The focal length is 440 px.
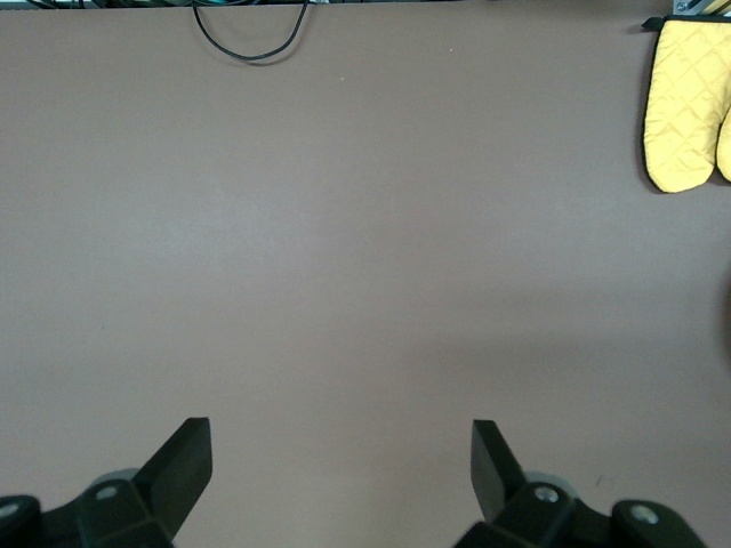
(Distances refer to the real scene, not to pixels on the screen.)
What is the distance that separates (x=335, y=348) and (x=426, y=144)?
0.32 metres

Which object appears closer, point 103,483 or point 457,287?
point 103,483

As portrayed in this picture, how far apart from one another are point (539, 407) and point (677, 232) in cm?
31.6

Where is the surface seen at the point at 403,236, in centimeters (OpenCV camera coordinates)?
(4.9, -5.9, 62.2)

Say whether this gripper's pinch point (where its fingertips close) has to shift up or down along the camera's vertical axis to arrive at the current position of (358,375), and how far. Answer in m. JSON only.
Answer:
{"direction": "down", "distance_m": 0.075}

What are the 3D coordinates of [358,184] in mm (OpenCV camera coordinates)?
(-15, -132, 620)

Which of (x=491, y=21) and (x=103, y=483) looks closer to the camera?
(x=103, y=483)

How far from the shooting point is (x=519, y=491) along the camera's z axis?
0.11 meters

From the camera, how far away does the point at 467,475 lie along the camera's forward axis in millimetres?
641

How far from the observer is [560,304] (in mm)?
628

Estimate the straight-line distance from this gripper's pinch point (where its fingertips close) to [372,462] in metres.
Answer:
0.52

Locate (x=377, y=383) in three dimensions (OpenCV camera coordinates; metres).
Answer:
(0.012, 0.149, 0.634)

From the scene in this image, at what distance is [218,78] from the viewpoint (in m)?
0.61

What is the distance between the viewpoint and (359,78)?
2.010 ft

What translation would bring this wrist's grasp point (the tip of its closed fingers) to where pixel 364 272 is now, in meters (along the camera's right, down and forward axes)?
(0.004, -0.072, 0.461)

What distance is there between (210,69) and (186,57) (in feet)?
0.12

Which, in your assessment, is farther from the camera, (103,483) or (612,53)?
(612,53)

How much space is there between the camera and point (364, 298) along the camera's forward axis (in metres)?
0.63

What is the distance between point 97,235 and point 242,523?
1.533 ft

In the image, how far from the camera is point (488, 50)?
61.0cm

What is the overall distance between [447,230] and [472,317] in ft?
0.42

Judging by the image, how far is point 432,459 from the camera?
63.9 cm

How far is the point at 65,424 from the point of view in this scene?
0.64 metres

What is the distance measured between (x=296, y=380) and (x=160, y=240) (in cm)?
27.8

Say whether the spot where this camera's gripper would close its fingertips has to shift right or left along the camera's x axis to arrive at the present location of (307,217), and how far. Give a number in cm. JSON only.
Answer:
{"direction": "left", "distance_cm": 7.6}
